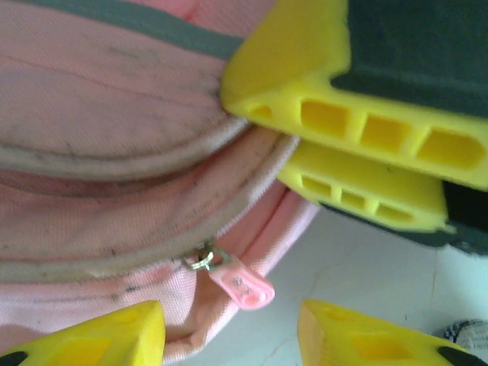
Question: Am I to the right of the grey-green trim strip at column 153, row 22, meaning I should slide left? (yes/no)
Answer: Yes

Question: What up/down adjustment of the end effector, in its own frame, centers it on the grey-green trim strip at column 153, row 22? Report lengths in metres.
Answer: 0.077 metres up

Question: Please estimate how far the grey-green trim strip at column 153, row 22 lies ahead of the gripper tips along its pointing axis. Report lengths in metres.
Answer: About 0.035 metres

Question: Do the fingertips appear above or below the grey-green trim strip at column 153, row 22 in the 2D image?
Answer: Below

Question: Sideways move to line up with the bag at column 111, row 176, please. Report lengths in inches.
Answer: 1.1 inches to the left

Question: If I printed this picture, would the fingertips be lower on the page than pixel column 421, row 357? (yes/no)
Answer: No

